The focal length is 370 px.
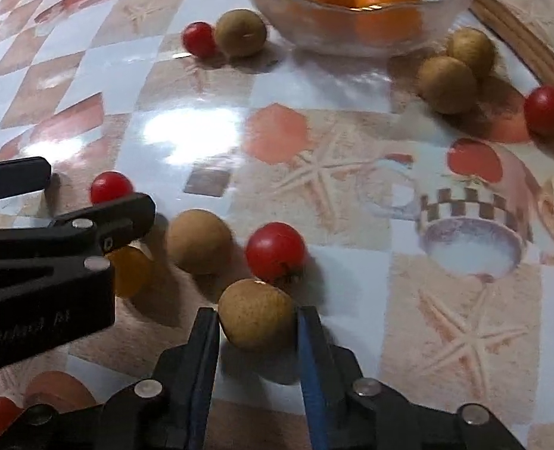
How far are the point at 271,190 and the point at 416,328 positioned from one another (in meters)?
0.079

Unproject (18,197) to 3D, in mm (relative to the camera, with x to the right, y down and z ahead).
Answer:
(-154, -17, 179)

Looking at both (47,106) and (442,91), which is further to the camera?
(47,106)

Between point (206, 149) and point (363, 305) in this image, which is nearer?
point (363, 305)

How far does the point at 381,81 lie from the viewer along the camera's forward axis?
0.161 meters

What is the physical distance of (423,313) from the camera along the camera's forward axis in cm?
12.4

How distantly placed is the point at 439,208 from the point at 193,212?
95mm

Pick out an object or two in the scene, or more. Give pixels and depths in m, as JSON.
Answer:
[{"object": "brown longan", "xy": [200, 241], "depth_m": 0.126}, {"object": "yellow tomato", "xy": [130, 269], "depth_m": 0.137}]

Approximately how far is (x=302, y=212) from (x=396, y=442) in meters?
0.098

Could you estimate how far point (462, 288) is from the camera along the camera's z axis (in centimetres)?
12.4

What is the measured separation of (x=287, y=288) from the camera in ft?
0.446

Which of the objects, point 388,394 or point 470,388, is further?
point 470,388

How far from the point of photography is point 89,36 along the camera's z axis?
221mm

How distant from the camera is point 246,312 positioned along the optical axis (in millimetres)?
113

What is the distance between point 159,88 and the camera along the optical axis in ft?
0.603

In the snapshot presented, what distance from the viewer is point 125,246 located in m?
0.131

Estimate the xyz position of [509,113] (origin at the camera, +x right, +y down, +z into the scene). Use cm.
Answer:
(11.1, -5.3, 14.4)

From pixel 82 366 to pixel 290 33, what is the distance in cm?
17.8
